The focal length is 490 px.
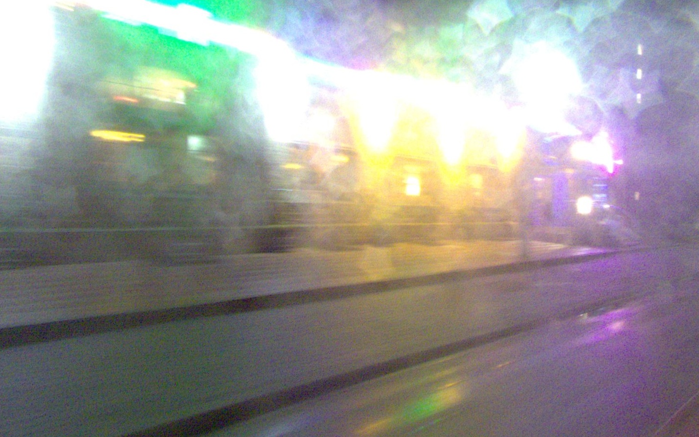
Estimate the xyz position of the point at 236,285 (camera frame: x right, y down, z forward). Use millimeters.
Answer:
(-1739, 978, 7349)

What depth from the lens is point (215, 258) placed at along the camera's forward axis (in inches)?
396

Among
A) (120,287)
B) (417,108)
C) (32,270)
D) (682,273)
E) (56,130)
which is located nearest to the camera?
(120,287)

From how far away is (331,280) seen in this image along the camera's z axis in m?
8.23

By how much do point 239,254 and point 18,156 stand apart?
458cm

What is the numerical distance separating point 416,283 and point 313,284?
230cm

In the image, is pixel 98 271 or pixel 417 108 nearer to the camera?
pixel 98 271

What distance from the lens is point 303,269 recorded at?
900 cm

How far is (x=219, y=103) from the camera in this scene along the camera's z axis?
1074cm

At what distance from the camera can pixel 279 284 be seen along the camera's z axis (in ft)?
25.2

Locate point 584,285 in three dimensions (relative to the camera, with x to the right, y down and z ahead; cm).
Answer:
(482, 132, 1044)

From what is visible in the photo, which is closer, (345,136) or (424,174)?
(345,136)

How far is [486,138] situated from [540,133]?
3.29 meters

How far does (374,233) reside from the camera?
1445 centimetres

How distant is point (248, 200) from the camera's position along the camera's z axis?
1090 cm

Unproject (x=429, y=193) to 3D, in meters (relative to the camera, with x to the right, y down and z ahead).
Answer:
(2.75, -0.84, 17.04)

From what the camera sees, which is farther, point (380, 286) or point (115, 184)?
point (115, 184)

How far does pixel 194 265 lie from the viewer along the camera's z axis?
9009 millimetres

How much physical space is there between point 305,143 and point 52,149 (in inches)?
244

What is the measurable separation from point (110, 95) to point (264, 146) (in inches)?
137

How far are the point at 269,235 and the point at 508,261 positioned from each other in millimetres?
5808

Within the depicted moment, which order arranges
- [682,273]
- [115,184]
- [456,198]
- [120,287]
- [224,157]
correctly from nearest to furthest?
[120,287] < [115,184] < [224,157] < [682,273] < [456,198]

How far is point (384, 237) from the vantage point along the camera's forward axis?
1406cm
